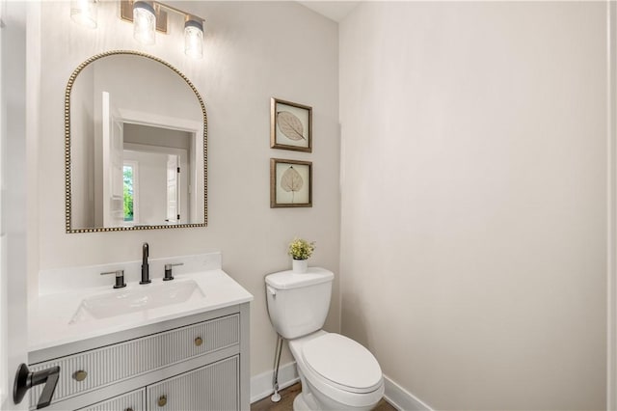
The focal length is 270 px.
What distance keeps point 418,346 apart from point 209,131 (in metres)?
1.72

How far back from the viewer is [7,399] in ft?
1.52

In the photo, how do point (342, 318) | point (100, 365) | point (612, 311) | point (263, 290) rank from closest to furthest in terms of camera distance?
point (612, 311) < point (100, 365) < point (263, 290) < point (342, 318)

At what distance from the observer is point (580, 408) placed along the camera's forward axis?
1.02 m

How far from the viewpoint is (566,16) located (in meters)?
1.04

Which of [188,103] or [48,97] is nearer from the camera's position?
[48,97]

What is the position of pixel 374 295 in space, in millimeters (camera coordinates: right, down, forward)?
(444, 606, 1845)

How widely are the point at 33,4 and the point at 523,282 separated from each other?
2.36 meters

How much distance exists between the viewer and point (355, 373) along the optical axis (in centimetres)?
129

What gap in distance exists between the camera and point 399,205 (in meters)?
1.66

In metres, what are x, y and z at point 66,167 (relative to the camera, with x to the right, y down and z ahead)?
(-1.09, -0.17, 1.23)

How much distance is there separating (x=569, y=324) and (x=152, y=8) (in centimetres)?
227

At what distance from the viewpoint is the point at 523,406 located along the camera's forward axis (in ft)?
3.84

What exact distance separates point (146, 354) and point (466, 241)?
4.77ft

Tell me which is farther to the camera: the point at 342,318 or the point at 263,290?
the point at 342,318

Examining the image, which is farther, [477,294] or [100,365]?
[477,294]

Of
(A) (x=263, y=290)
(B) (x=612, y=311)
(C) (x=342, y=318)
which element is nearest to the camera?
(B) (x=612, y=311)

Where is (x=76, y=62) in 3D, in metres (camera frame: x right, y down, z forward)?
(-1.06, -0.65, 1.25)

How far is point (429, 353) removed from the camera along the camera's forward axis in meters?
1.53

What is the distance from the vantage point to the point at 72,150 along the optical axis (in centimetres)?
125

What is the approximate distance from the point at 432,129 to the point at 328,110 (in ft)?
2.72

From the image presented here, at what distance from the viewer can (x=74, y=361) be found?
0.86m

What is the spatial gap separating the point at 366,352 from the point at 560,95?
1.43 metres
